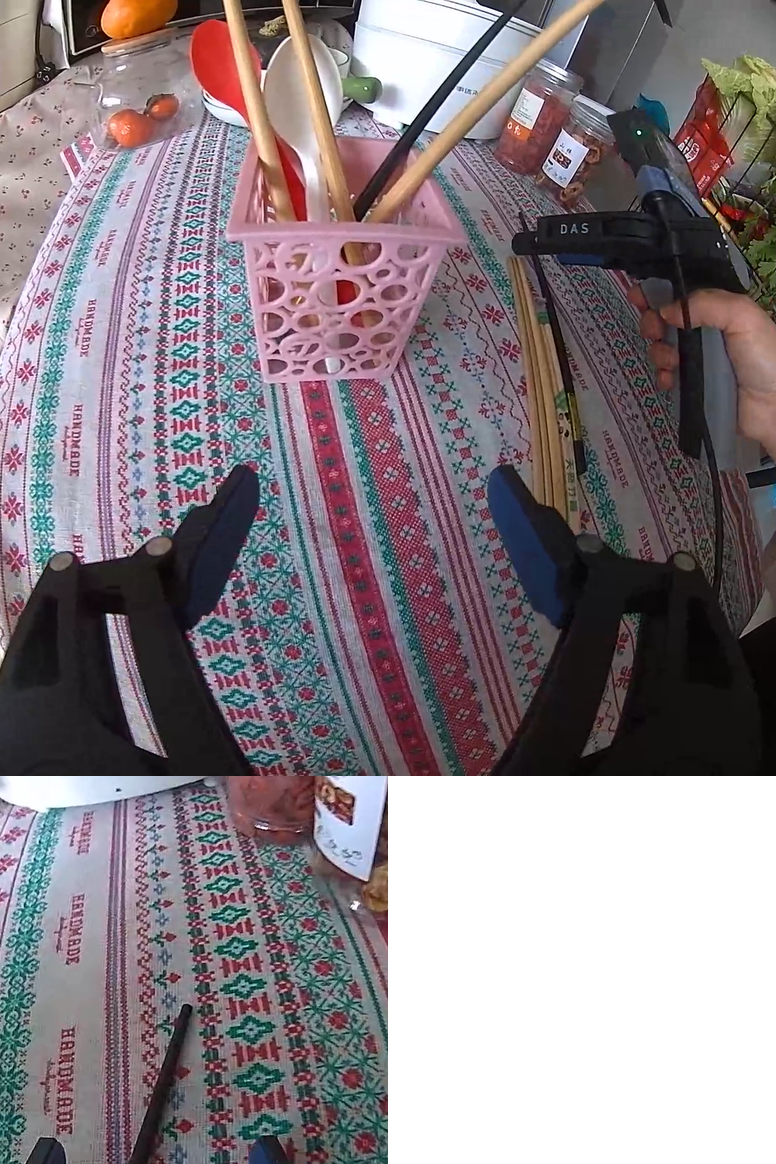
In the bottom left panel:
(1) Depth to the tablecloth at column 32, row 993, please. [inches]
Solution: approximately 6.6 inches
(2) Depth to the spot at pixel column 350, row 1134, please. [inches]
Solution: approximately 4.8 inches
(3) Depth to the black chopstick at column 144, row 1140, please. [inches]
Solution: approximately 5.0 inches
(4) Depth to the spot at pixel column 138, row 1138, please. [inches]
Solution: approximately 5.0 inches
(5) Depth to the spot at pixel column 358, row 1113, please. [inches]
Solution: approximately 4.9 inches
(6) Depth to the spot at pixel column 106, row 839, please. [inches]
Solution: approximately 8.7 inches
